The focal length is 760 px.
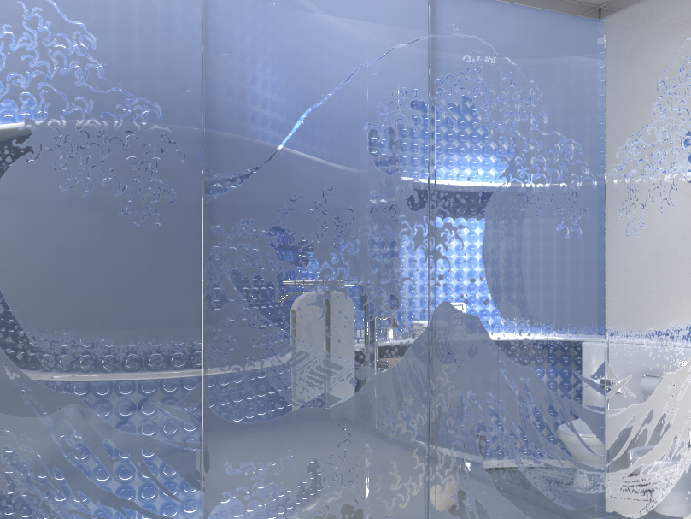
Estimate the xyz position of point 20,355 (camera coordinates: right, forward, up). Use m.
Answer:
(-1.21, 2.85, -0.36)

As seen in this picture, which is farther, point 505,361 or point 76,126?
point 505,361

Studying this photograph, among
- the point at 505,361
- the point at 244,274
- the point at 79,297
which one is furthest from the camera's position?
the point at 505,361

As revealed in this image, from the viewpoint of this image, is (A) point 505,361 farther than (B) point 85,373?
Yes

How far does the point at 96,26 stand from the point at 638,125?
99.2 inches

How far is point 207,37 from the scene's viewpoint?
3.15 metres

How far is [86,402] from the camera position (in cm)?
294

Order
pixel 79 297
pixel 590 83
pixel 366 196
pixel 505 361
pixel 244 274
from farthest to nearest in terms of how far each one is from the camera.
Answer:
pixel 590 83 → pixel 505 361 → pixel 366 196 → pixel 244 274 → pixel 79 297

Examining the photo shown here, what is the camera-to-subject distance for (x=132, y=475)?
118 inches

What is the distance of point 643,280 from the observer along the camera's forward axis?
365 centimetres

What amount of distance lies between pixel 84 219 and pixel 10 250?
11.3 inches

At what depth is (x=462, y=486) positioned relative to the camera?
356 cm

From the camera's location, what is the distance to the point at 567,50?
3874mm

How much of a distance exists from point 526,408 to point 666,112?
5.13ft

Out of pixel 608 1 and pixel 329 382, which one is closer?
pixel 329 382

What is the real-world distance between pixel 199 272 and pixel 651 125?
224cm

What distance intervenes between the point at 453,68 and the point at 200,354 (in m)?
1.76

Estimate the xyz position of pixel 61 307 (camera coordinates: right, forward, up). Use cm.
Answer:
(-108, 291, -18)

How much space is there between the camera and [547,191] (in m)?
3.80

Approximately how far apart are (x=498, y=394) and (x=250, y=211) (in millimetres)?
1499

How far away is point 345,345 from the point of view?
3359 mm

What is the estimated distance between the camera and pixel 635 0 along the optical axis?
3.73 meters

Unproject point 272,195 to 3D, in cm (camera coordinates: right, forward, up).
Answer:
(-31, 324, 27)
